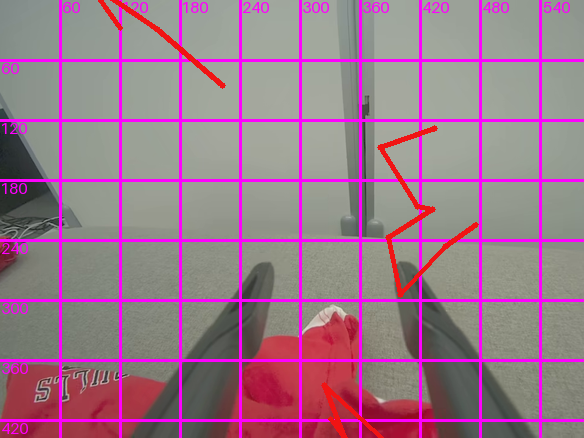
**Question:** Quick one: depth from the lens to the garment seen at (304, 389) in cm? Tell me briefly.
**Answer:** 17.7 cm or so.

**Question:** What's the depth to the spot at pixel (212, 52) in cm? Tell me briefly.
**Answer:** It's about 65.6 cm away.

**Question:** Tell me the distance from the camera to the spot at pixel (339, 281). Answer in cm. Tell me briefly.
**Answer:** I'd say 31.5 cm.

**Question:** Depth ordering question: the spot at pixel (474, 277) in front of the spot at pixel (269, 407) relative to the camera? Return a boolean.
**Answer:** False

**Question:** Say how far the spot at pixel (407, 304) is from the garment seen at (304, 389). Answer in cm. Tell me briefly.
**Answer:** Roughly 12.6 cm in a straight line.

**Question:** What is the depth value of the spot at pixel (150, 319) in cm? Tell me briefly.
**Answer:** About 30.8 cm.

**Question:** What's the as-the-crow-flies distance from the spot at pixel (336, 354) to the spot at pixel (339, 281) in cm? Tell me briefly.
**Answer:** It's about 11.7 cm.

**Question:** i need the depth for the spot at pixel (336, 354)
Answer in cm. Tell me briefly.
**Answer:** It's about 20.3 cm away.

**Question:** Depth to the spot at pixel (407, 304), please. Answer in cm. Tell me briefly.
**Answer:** Maybe 8.4 cm.

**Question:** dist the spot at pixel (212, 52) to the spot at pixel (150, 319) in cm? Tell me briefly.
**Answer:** roughly 56.0 cm

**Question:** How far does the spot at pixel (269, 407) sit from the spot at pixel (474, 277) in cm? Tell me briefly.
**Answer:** It comes to 25.0 cm.

